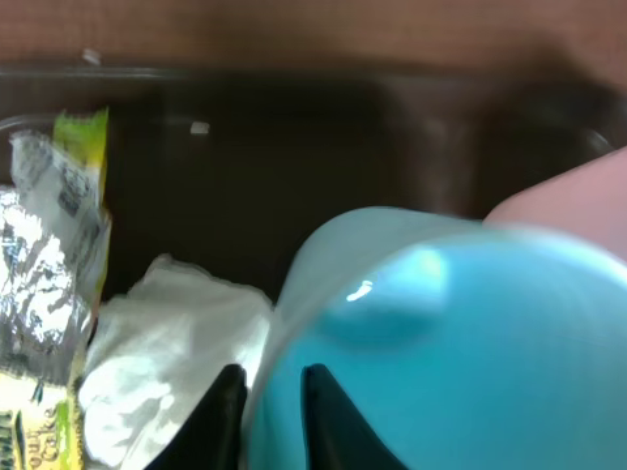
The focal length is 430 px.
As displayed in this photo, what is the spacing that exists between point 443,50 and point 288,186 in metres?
0.09

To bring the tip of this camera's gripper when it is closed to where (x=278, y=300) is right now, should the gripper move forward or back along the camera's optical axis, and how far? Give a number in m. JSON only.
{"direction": "forward", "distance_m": 0.057}

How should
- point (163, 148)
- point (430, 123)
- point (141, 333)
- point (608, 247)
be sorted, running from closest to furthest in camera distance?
point (608, 247) < point (141, 333) < point (163, 148) < point (430, 123)

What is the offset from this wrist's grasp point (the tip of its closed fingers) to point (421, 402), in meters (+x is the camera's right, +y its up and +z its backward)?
(0.037, -0.009, -0.017)

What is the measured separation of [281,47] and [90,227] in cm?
11.0

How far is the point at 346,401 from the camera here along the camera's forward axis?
0.243 feet

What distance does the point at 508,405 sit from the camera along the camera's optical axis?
106 millimetres

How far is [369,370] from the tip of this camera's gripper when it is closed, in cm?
3.3

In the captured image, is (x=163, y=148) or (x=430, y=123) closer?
(x=163, y=148)

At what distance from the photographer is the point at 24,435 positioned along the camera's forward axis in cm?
11.9

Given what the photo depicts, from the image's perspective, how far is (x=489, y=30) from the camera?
0.19 m

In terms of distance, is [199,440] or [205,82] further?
[205,82]

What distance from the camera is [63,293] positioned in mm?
117

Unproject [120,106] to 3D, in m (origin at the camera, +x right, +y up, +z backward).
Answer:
(-0.070, 0.047, -0.148)

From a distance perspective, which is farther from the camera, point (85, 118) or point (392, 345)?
point (85, 118)

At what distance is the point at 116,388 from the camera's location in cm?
12.5

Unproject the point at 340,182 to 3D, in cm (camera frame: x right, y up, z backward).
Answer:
(1.0, 2.0, -16.6)

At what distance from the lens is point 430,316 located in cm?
11.9

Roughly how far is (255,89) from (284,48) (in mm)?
21

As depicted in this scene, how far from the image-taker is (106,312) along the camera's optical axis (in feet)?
0.42

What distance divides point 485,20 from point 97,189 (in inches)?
6.98

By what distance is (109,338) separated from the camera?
12.7 cm

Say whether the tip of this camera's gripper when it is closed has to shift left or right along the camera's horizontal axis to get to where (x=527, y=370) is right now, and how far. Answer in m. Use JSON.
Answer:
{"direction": "right", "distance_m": 0.060}

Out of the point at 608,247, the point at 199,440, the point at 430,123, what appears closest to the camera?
the point at 199,440

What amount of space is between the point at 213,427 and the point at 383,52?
160 millimetres

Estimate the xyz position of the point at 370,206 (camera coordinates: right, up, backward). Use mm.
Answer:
(21, 11, -166)

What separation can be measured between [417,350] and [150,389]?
80 mm
